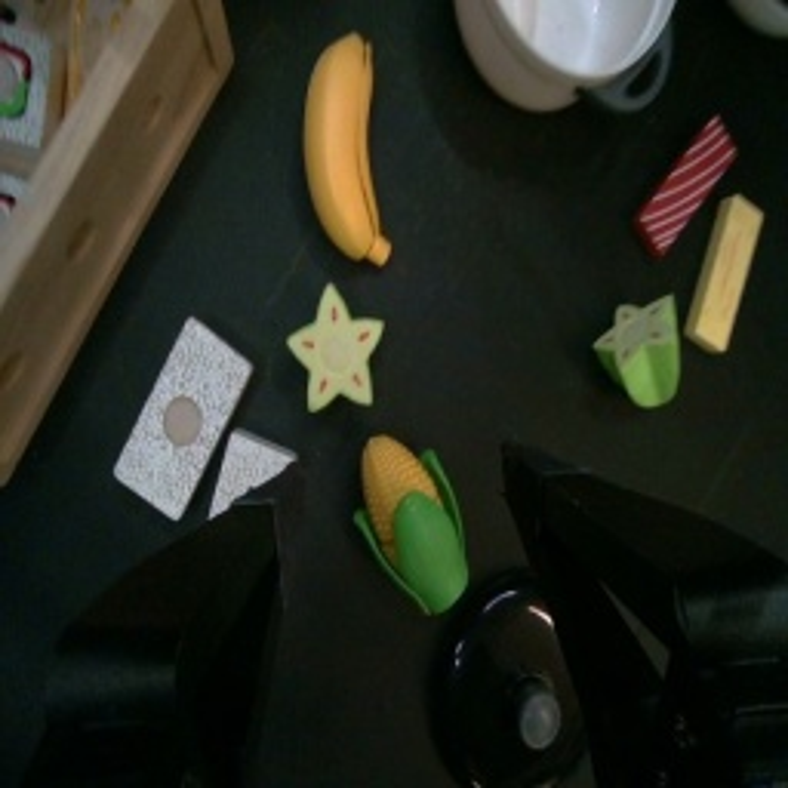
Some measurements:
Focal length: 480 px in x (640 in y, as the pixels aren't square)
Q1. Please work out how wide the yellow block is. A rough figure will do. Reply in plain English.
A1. About 30 mm.

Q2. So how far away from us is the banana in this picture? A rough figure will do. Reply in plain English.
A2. It's 242 mm away.

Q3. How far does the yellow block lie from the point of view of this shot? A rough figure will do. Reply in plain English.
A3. Looks like 312 mm.

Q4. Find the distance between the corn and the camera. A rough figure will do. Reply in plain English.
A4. About 244 mm from the camera.

